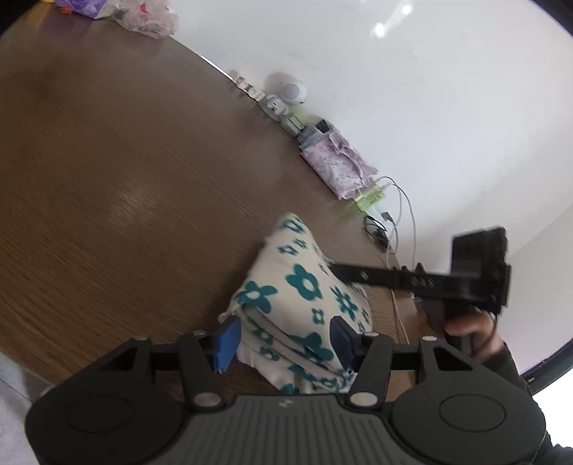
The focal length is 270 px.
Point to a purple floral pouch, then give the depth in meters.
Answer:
(340, 167), 0.610 meters

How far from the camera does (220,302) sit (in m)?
0.195

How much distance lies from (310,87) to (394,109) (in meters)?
0.273

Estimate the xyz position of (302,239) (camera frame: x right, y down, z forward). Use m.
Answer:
(0.014, -0.017, 0.224)

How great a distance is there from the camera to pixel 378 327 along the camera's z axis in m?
0.392

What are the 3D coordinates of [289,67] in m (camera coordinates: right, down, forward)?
(0.010, -0.554, 0.625)

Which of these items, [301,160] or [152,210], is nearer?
[152,210]

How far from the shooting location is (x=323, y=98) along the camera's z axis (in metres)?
0.690

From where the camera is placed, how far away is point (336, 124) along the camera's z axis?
74.4 cm

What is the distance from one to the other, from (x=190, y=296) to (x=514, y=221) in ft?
4.762

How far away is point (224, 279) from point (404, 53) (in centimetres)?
83.5

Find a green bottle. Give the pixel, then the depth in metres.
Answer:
(370,199), 0.774 metres

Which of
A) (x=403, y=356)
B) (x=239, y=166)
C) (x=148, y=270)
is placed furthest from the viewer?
(x=239, y=166)

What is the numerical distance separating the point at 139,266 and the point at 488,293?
1.000 feet

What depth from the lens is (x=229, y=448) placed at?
42 millimetres

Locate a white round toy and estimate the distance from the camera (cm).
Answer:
[286, 95], 62.7 cm

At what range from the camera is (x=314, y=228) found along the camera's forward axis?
1.373 feet

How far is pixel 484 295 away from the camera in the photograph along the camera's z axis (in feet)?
0.690

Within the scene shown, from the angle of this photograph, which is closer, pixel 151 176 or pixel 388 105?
pixel 151 176

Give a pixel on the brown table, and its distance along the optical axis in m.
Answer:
(107, 178), 0.167 m

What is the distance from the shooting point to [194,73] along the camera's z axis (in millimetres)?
445
